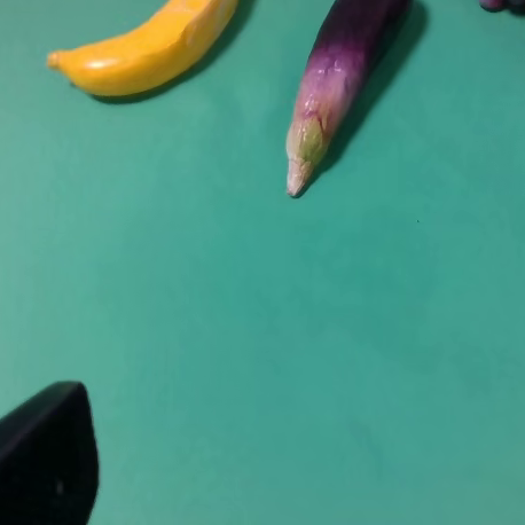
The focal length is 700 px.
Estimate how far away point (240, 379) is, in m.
0.36
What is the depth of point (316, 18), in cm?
48.2
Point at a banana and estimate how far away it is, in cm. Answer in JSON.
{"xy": [130, 63], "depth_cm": 43.2}
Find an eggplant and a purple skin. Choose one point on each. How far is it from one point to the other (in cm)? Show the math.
Eggplant: pixel (367, 15), depth ≈ 43.0 cm
Purple skin: pixel (491, 0), depth ≈ 47.3 cm
Offset across the image ≈ 8.9 cm
Depth offset = 47.3 - 43.0 = 4.3 cm
Distance = √(offset across the image² + depth offset²) = √(8.9² + 4.3²) = 9.9 cm
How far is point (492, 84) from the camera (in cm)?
45.0
